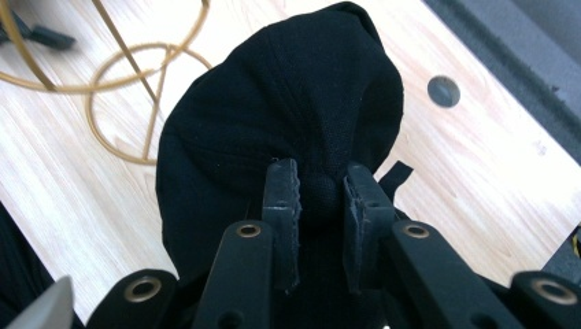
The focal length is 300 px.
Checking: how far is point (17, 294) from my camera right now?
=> 0.300 meters
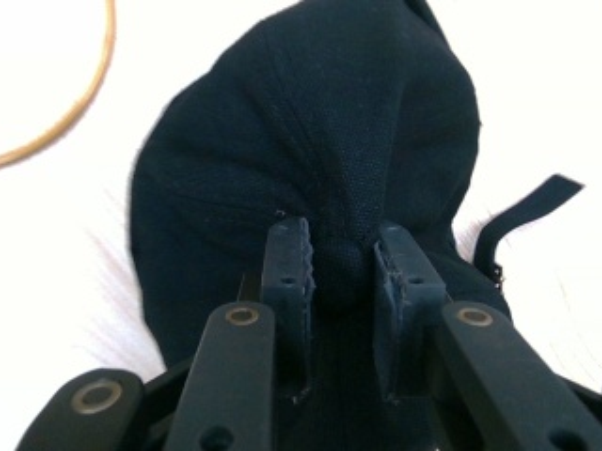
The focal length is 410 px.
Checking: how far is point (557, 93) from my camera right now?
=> 0.233 meters
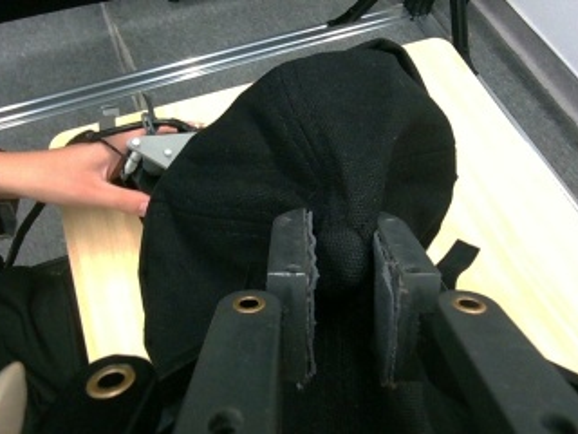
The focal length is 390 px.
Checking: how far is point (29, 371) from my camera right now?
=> 0.429 meters
